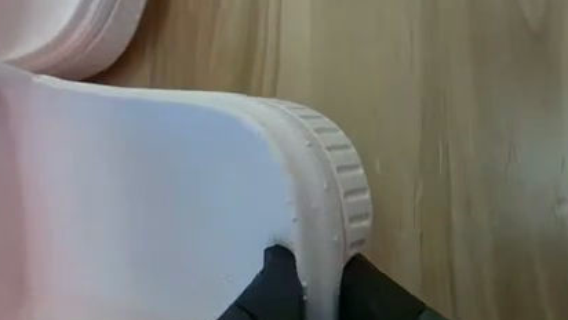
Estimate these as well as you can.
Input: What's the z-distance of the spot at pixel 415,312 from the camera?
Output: 71 mm
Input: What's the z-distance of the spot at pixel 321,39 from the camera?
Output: 149 mm
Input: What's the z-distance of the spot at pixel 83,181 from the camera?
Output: 142 mm
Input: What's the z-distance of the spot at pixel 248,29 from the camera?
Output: 166 mm
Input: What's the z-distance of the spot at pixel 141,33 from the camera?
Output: 197 mm
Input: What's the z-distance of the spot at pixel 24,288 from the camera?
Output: 153 mm
